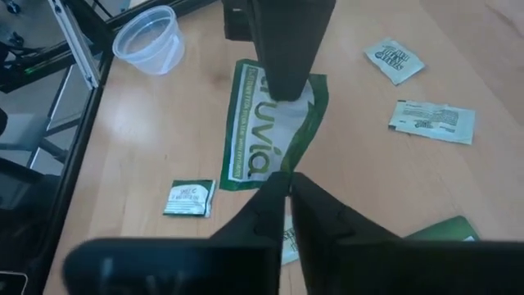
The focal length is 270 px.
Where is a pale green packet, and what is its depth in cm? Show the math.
Location: (272, 127)
Endpoints: (227, 123), (312, 137)
Apparent size = √((312 − 227)² + (137 − 123)²) = 86 px
True size ≈ 3.5 cm
Distance from the camera = focal length × true size / apparent size = 270 × 3.5 / 86 = 11.0 cm
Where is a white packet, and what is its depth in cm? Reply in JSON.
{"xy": [443, 122], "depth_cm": 22.4}
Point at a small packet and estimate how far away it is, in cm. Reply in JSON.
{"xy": [399, 64], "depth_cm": 26.8}
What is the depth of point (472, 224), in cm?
18.3
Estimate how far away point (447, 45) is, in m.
0.261
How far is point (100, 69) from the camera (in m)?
0.486
